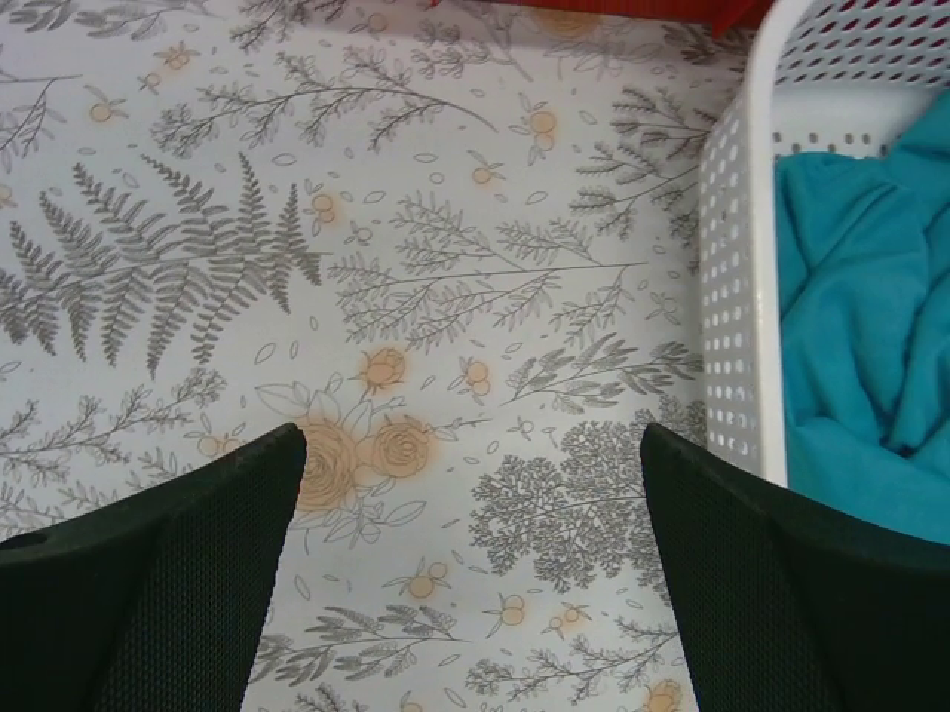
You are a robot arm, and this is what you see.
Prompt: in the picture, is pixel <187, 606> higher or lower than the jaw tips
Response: Pixel <187, 606> is lower in the picture.

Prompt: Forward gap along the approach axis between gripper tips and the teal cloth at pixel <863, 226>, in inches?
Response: Approx. 6.2 in.

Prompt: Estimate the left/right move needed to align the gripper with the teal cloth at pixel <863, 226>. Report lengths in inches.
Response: Approximately 7.6 in to the right.

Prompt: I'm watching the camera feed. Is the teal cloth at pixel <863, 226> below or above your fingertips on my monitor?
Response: In the photo, the teal cloth at pixel <863, 226> is above the fingertips.

